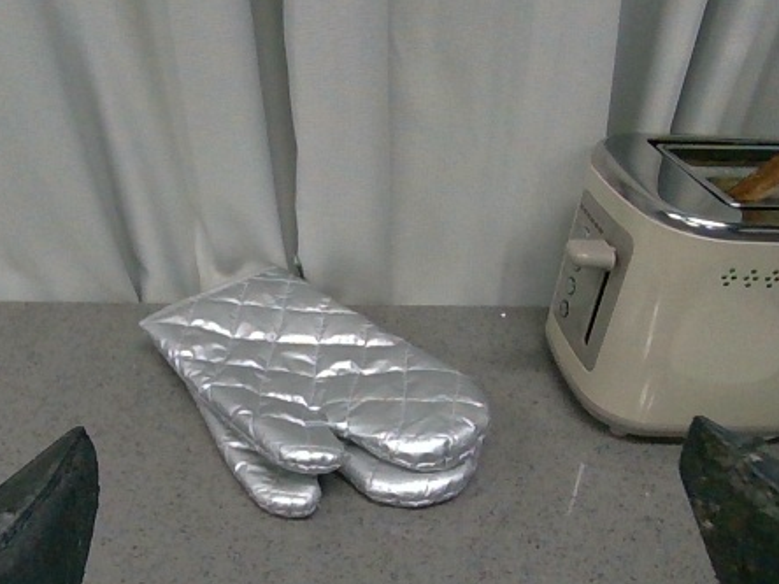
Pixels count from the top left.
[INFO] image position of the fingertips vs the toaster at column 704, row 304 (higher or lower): lower
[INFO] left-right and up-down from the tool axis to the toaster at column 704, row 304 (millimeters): right: 237, down: 148
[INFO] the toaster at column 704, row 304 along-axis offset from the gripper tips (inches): 12.1
